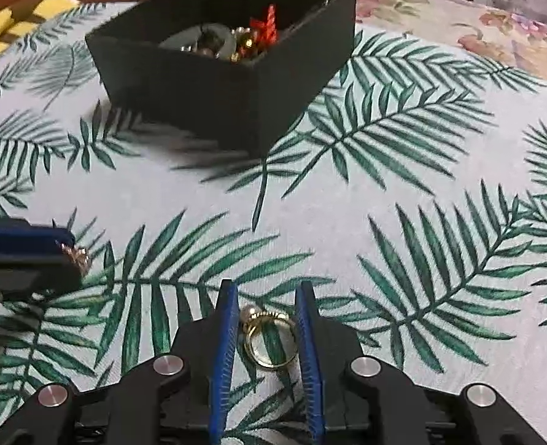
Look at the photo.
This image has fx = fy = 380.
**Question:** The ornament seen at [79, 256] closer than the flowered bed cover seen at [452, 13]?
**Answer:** Yes.

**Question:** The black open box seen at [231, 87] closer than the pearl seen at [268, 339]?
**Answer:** No.

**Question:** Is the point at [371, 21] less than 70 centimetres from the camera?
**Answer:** No.

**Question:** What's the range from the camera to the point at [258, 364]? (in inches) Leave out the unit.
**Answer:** 5.2

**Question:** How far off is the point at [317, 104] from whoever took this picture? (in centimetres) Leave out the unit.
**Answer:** 21.8

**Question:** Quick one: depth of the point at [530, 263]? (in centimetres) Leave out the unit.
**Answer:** 14.5

